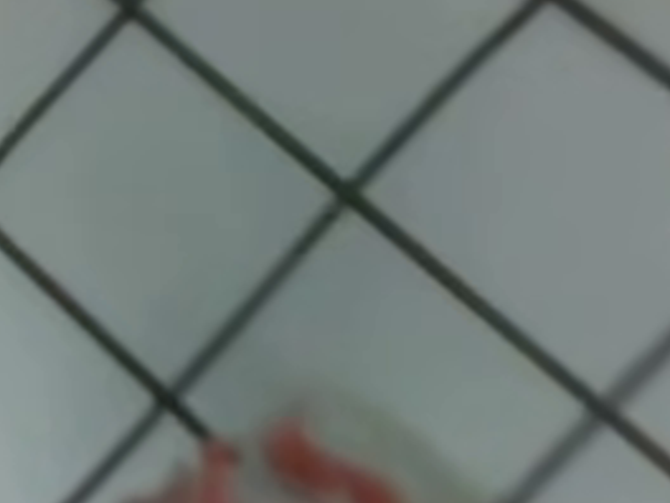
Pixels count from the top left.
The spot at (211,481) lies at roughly 9 inches from the camera.
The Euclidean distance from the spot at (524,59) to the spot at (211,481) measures 3 inches.
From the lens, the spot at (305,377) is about 9 inches away.
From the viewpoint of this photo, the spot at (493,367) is 8 inches away.
